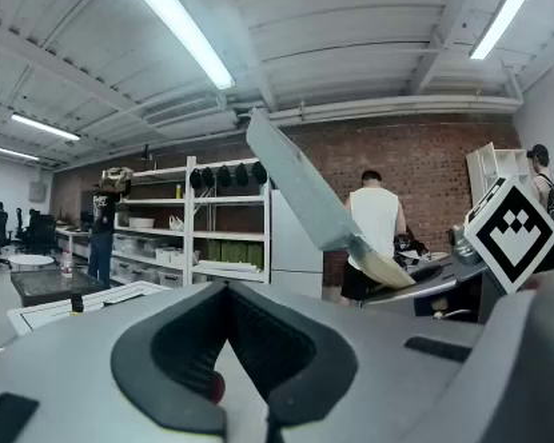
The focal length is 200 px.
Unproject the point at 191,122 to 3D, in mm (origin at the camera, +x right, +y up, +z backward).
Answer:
(-1155, 1387, -2396)

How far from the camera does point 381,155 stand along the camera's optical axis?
2566 millimetres

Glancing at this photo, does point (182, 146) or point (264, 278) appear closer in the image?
point (264, 278)

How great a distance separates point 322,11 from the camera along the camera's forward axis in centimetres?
119.4

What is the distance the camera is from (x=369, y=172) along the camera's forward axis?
1956mm

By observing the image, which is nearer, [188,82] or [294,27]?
[294,27]

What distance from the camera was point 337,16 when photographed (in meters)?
1.251

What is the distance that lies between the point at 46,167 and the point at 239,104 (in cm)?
653.3

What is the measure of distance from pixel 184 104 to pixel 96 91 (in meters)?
1.191

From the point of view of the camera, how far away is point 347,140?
2.625 metres

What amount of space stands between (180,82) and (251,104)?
977mm

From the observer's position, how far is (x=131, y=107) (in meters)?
2.054

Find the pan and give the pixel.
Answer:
(301, 188)

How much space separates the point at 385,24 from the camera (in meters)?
1.313

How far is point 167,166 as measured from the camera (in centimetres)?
307.5

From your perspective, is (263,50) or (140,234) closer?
(263,50)

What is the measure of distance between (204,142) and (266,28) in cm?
201.8

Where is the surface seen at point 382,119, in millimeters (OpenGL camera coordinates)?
(1519, 1324, -2523)
